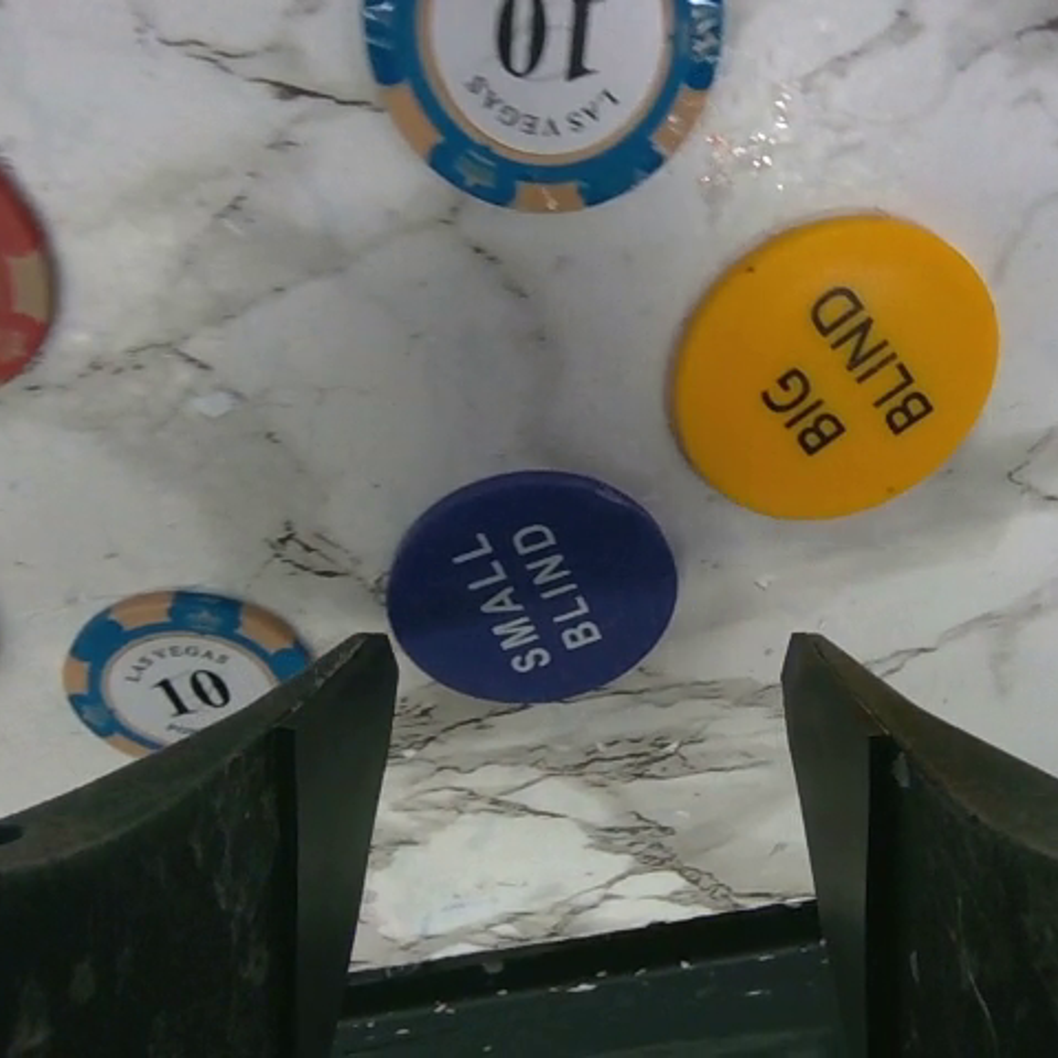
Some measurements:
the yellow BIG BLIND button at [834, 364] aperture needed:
49mm.
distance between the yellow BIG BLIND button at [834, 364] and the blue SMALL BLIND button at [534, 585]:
58mm.
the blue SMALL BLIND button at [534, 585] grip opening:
47mm.
